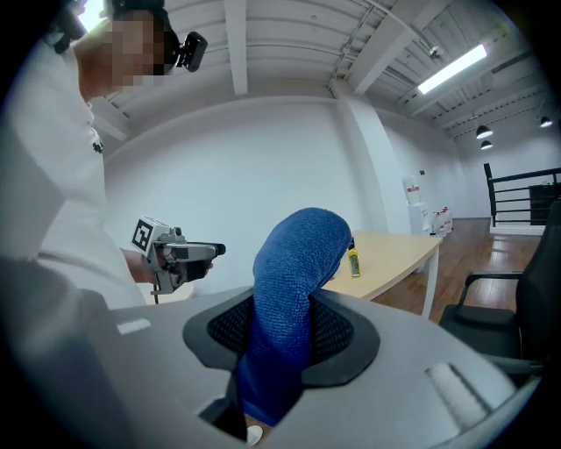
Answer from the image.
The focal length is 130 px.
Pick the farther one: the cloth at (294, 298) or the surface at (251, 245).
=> surface at (251, 245)
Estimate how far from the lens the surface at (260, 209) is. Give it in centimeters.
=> 135
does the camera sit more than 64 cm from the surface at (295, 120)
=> yes
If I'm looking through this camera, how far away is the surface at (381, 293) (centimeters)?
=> 45
